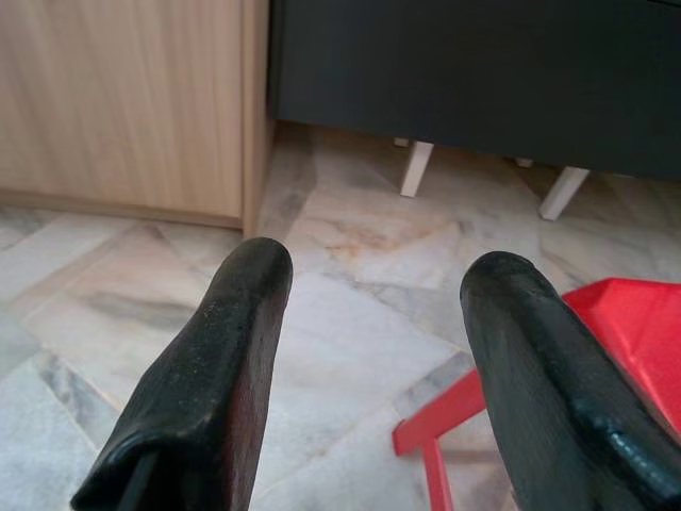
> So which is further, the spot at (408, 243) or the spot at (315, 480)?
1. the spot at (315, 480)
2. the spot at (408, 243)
2. the spot at (408, 243)
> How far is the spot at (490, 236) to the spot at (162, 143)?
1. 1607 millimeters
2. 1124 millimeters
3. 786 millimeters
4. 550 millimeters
3. 786 millimeters
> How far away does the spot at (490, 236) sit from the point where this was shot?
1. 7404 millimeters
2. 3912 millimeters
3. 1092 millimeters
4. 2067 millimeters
3. 1092 millimeters
